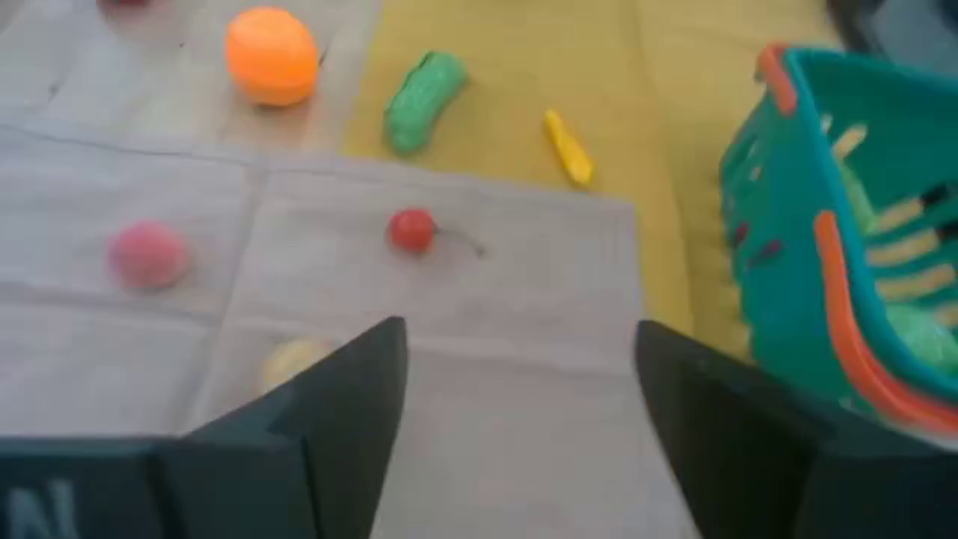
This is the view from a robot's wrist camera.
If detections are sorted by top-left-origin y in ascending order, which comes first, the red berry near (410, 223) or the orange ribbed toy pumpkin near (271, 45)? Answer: the orange ribbed toy pumpkin
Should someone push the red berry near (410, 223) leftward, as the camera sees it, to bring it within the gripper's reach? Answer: no
